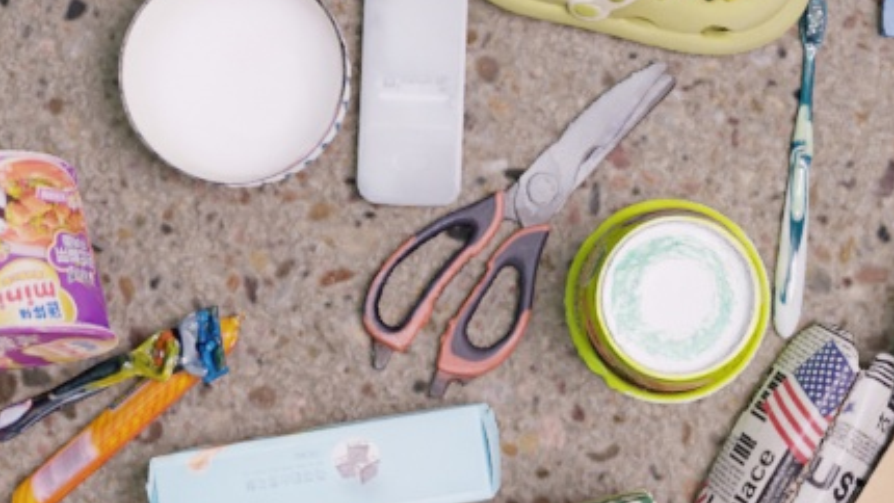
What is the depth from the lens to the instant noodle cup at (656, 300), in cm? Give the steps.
Opposite edges: (565, 300), (772, 300)
Physical span across the line of sight ≈ 10.6 cm
Apparent span = 772 − 565 = 207 px
Focal length ≈ 1910 px
Depth = focal length × physical span / apparent span = 1910 × 10.6 / 207 = 97.8 cm
